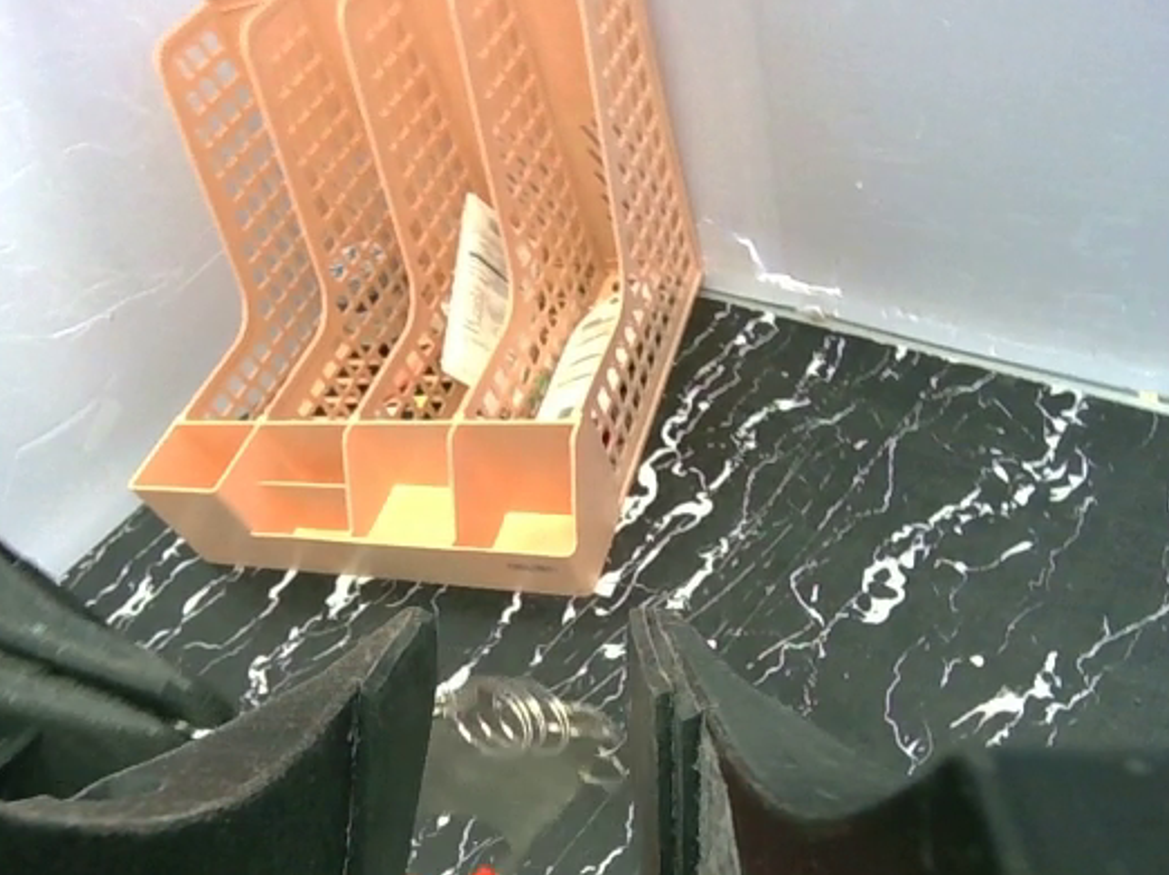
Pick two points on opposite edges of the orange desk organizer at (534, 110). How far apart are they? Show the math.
Real size ~ 35.4 cm
Opposite edges: (232, 263), (694, 292)
Apparent size = sqrt((694 - 232)**2 + (292 - 263)**2) = 463 px
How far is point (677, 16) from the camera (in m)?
0.565
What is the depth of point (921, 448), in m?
0.530
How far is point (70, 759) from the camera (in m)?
0.166
